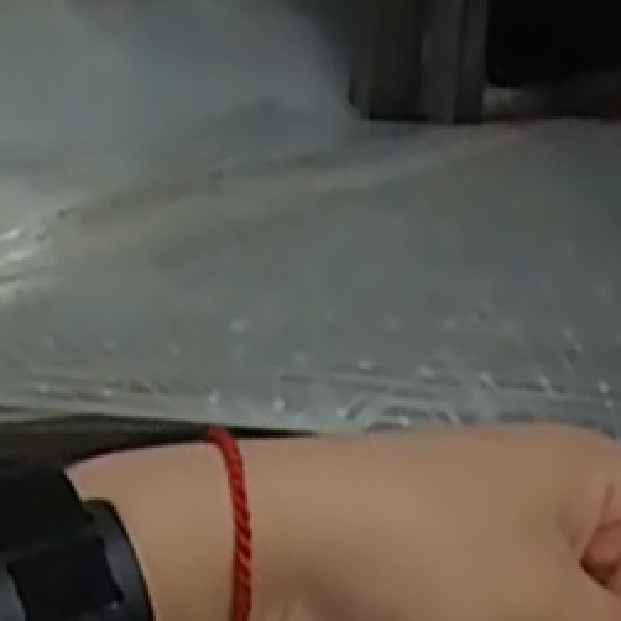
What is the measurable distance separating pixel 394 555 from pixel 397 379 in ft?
0.38

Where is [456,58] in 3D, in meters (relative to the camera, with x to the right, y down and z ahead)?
(0.060, -0.104, 0.632)

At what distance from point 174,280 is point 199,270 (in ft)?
0.03

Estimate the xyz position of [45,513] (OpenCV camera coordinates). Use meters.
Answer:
(-0.064, 0.049, 0.356)

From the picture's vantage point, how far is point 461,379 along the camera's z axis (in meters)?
0.46

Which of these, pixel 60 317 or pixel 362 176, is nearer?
pixel 60 317

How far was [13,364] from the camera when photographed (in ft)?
1.44

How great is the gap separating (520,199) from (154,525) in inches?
9.03

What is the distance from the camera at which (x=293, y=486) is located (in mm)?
356

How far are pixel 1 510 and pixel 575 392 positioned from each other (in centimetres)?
19.4

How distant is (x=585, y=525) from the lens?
381mm

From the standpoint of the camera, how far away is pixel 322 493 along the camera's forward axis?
1.154ft

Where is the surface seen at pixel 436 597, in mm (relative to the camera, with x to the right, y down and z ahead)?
(30, 69, 358)

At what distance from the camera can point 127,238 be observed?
1.676 feet

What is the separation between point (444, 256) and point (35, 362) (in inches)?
5.61

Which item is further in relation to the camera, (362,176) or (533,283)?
(362,176)

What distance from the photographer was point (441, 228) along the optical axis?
0.51m

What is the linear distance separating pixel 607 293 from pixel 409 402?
86 millimetres

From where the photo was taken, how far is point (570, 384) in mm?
471

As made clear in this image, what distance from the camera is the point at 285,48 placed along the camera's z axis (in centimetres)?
82.5
